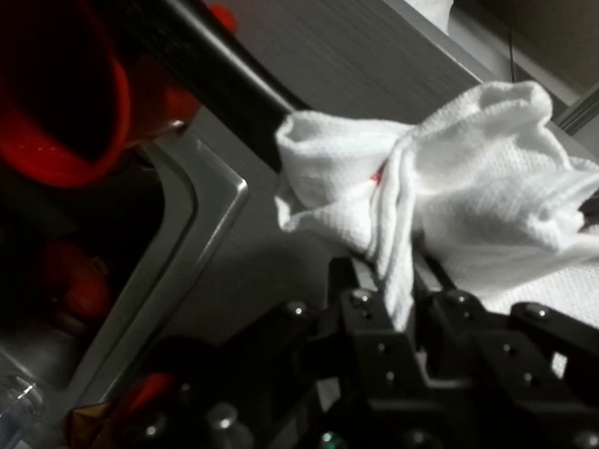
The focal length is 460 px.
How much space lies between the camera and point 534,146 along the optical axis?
5.99 inches

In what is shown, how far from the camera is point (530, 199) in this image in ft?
0.473

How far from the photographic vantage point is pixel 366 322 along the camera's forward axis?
0.117 meters

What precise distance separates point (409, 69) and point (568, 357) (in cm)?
13.7

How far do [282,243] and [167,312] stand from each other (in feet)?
0.421

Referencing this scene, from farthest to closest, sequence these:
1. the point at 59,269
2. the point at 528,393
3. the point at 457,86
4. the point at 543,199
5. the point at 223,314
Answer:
1. the point at 59,269
2. the point at 223,314
3. the point at 457,86
4. the point at 543,199
5. the point at 528,393

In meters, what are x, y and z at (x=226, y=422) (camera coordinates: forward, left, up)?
(0.091, 0.014, -0.039)

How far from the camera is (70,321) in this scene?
534 mm

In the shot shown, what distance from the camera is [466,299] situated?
0.128 metres

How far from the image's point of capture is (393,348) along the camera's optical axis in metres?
0.101

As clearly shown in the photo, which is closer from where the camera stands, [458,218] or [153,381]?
[458,218]

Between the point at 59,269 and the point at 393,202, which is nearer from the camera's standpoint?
the point at 393,202

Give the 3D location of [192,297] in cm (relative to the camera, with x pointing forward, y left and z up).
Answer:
(32.9, 7.7, -5.2)

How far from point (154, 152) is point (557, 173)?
21.7cm

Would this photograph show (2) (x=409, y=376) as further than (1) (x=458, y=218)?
No

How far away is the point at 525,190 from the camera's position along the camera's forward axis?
0.146 meters

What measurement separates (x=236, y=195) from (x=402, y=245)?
143 mm

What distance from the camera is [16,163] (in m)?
0.180

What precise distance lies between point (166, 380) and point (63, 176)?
7.47 inches

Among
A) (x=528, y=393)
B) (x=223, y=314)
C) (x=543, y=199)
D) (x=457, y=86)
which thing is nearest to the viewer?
(x=528, y=393)

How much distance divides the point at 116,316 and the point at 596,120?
37.9cm

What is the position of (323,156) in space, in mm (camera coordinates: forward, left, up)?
(152, -8, 23)

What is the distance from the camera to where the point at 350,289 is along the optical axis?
135mm
